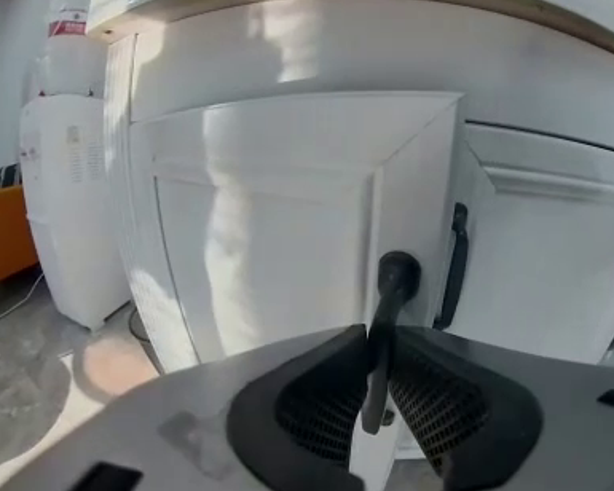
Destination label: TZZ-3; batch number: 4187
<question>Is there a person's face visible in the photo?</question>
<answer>No, there isn't.</answer>
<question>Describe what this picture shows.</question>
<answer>A gripper with black fingers grasps the dark handle of a white cabinet door, with another cabinet door to the right and a white water dispenser standing on a grey floor to the left.</answer>
<question>The point at x=192, y=302 is how far from the camera? Use inches. Return JSON.</question>
<answer>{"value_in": 10.8}</answer>
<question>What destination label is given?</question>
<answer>The destination label is TZZ-3.</answer>
<question>How far away does the cabinet door at x=271, y=231 sit from the point where this was shot? Use inches. Return JSON.</question>
<answer>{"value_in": 7.9}</answer>
<question>How much distance separates the camera from the point at x=214, y=45? Use inches. Return JSON.</question>
<answer>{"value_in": 6.3}</answer>
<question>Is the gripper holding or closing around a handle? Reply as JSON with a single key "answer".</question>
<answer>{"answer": "yes"}</answer>
